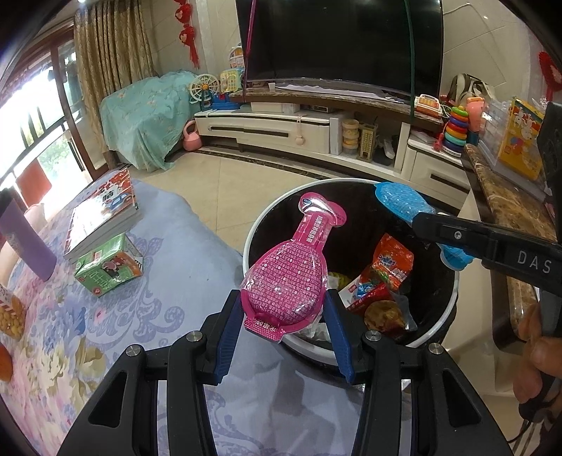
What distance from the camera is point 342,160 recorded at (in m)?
1.018

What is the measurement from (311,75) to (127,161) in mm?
1703

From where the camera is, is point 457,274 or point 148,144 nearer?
point 457,274

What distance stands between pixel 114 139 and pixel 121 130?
259 millimetres

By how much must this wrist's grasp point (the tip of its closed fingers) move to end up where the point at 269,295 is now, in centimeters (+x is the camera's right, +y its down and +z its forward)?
(-0.7, -0.6, -2.0)

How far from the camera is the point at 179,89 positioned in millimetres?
1225

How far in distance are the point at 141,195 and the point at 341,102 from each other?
959mm

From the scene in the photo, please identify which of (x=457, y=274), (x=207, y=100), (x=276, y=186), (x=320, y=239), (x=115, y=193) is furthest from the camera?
(x=207, y=100)

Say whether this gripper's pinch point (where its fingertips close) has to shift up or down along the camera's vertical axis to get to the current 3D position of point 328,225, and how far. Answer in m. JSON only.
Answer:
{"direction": "up", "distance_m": 0.044}

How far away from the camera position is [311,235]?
13.2 cm

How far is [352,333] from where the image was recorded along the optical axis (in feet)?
0.257

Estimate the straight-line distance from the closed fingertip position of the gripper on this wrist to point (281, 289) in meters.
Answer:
0.021

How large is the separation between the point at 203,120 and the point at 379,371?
1706 millimetres

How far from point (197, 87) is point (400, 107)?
1396mm

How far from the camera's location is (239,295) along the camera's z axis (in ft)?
0.359

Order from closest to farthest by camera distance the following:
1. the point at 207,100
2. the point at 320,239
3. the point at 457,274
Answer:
the point at 320,239 → the point at 457,274 → the point at 207,100

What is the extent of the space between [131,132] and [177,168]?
48.7cm

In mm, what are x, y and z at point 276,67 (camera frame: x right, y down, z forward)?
(-42, -1051, 1016)

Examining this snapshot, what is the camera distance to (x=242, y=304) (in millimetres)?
113

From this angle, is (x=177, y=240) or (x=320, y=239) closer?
(x=320, y=239)

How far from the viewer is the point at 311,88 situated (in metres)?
0.931

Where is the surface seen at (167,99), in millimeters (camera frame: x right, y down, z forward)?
(-894, -1090, 1235)

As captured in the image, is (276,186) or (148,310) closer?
(148,310)

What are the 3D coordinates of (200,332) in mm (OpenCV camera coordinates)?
(-33, 37, 77)

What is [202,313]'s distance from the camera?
0.165m

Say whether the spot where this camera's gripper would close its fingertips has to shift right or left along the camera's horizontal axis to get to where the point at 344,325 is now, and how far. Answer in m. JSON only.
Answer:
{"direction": "right", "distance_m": 0.026}

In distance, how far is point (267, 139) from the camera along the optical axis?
46.69 inches
